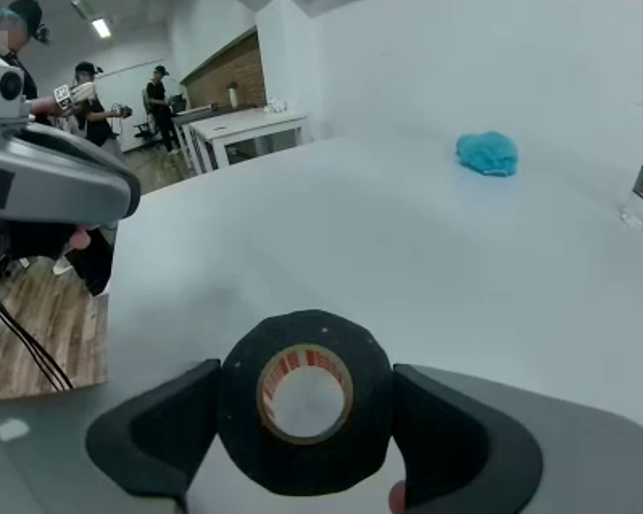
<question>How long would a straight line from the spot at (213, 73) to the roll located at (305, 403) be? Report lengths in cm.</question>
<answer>439.4 cm</answer>
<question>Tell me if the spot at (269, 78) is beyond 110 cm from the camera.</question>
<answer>Yep</answer>
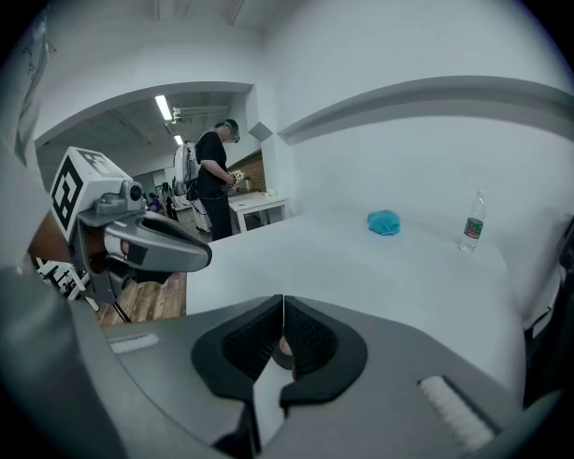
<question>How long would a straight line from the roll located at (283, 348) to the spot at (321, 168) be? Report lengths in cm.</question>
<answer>140.2 cm</answer>
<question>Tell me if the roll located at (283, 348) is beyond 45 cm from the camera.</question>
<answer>Nope</answer>
